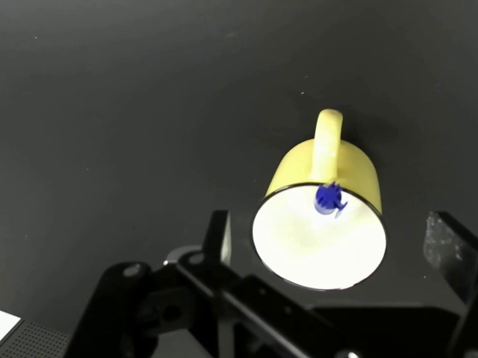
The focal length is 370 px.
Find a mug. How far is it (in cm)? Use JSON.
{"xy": [320, 249], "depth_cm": 26.6}
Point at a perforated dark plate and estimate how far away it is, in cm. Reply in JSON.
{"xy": [31, 342], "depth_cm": 94.3}
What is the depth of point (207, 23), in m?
0.286
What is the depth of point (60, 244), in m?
0.473
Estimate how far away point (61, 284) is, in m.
0.522
